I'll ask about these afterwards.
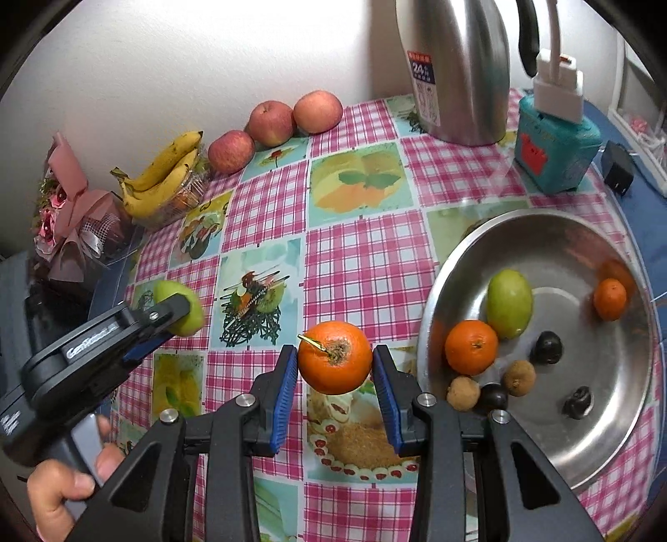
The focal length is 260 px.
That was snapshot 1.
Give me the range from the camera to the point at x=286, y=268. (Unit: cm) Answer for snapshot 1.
About 26.4 centimetres
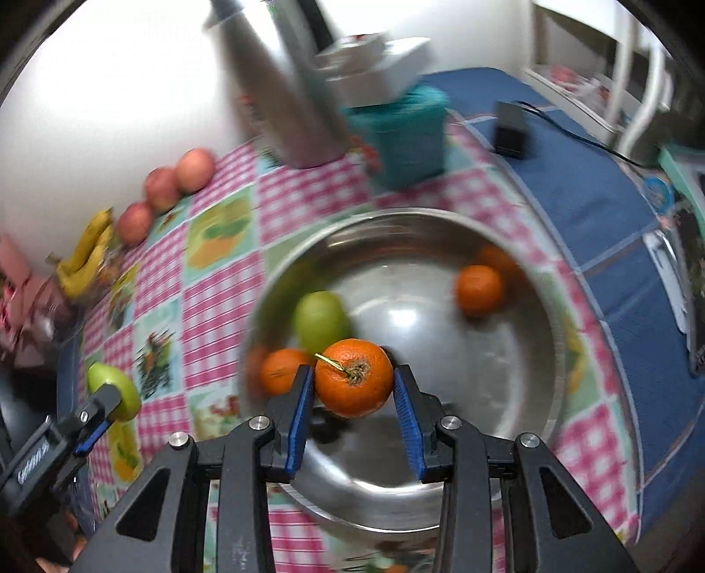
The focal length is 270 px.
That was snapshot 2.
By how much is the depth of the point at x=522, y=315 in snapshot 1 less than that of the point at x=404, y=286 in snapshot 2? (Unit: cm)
7.0 centimetres
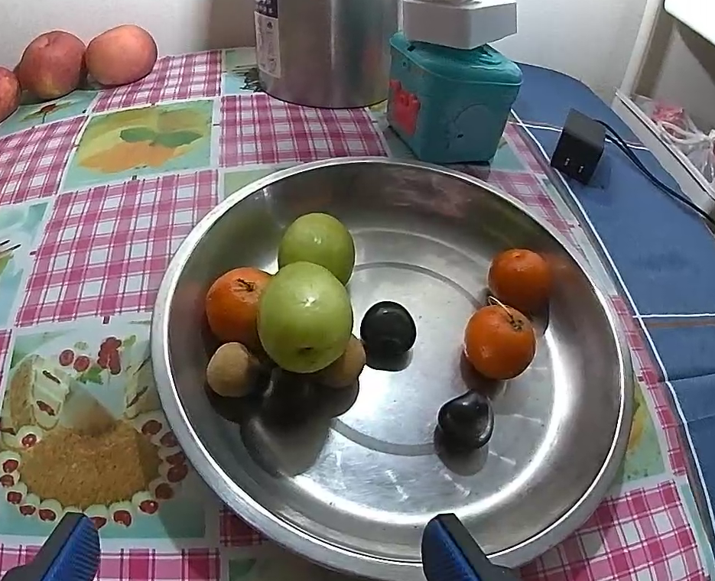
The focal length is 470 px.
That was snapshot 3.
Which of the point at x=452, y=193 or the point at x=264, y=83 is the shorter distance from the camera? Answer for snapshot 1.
The point at x=452, y=193
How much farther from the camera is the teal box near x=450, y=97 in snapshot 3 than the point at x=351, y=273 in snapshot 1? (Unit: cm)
6.4 centimetres
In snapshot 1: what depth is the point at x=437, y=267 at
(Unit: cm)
About 20.9 centimetres
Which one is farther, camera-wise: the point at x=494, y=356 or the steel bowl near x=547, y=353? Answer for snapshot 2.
The point at x=494, y=356
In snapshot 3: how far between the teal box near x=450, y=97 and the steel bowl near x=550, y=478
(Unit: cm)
About 24.0 centimetres
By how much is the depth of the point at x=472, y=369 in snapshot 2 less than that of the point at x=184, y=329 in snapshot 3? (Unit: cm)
2.8 centimetres
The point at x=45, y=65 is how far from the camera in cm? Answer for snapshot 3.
About 36.9 centimetres
